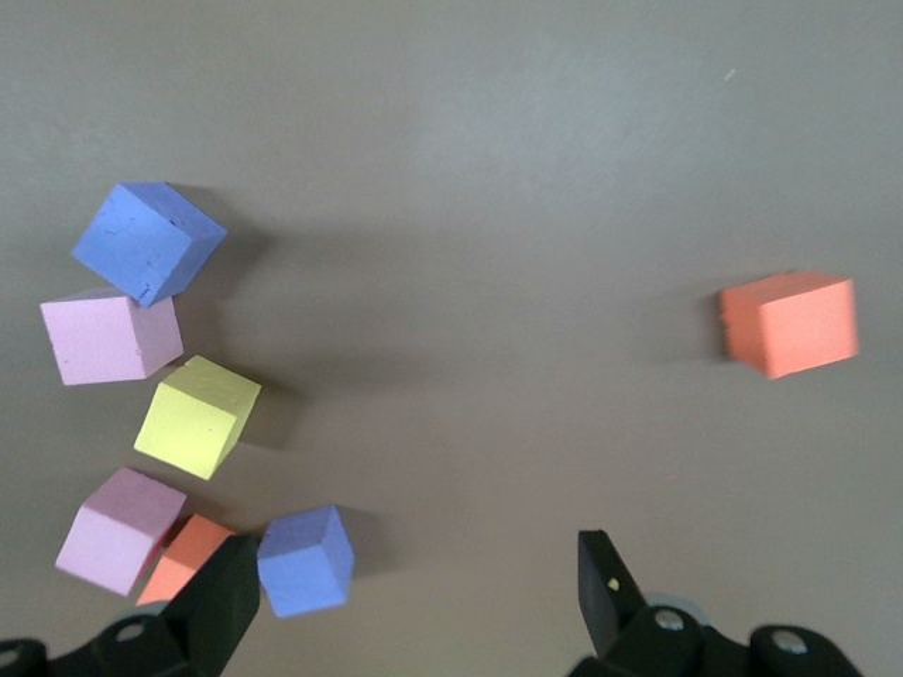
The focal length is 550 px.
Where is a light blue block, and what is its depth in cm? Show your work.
Pixel: (148, 240)
Edge pixels: (116, 286), (180, 196)
Apparent size = sqrt((180 - 116)^2 + (286 - 196)^2) = 110 px
Actual size: about 7.9 cm
Distance from the camera = focal length * actual size / apparent size = 550 * 7.9 / 110 = 39.5 cm
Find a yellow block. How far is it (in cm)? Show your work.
Pixel: (202, 405)
Edge pixels: (175, 465), (218, 367)
Apparent size = sqrt((218 - 175)^2 + (465 - 367)^2) = 107 px
Actual size: about 8.0 cm
Distance from the camera = focal length * actual size / apparent size = 550 * 8.0 / 107 = 41.1 cm
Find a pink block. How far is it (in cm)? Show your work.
Pixel: (107, 339)
Edge pixels: (103, 290), (123, 379)
Apparent size = sqrt((123 - 103)^2 + (379 - 290)^2) = 91 px
Actual size: about 6.4 cm
Distance from the camera = focal length * actual size / apparent size = 550 * 6.4 / 91 = 38.7 cm
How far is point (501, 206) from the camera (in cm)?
41.6
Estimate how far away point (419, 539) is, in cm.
49.8
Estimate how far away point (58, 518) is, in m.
0.484
